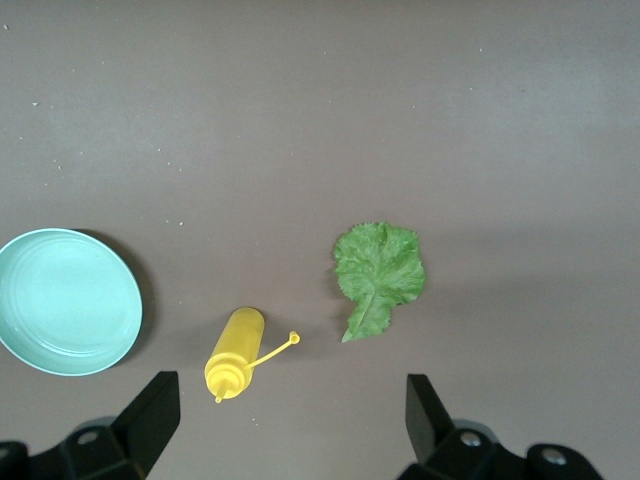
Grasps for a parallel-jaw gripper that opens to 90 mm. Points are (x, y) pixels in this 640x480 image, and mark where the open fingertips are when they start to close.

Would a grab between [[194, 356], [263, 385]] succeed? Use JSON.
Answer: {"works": true}

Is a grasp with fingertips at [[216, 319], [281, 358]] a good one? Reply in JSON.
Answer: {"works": false, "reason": "misses"}

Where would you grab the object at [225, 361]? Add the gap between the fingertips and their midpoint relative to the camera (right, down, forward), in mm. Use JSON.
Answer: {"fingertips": [[206, 391], [261, 348]], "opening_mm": 76, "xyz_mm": [-91, 132, 397]}

